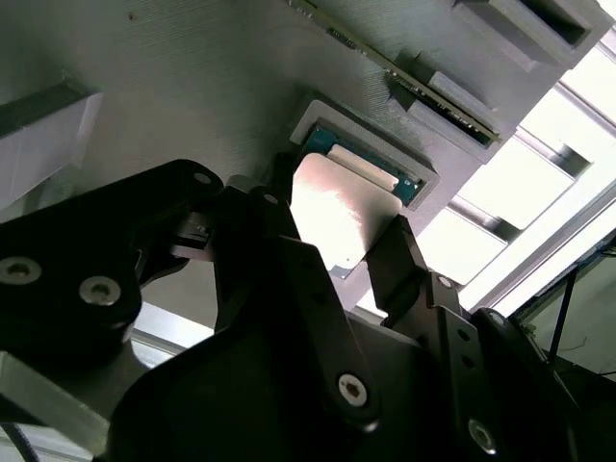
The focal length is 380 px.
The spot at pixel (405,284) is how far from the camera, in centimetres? 13.0 centimeters
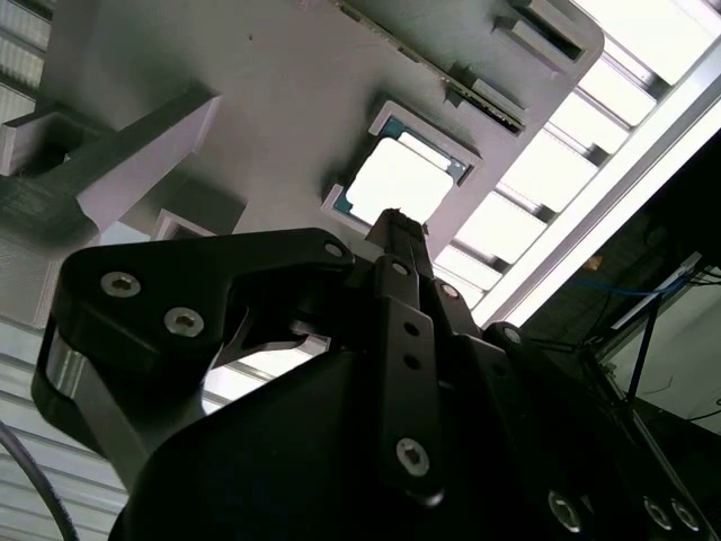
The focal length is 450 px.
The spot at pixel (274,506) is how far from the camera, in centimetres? 5.7 centimeters
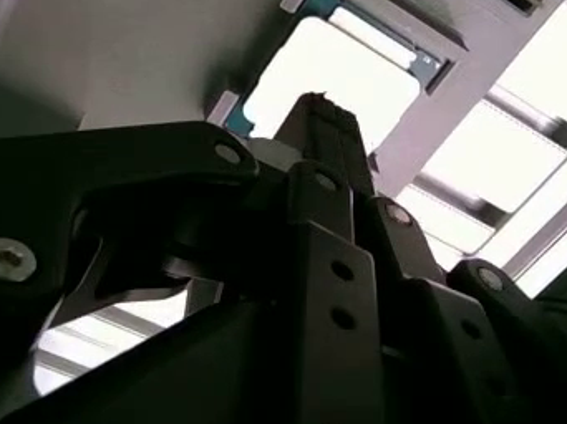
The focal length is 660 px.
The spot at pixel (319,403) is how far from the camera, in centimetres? 7.0 centimeters
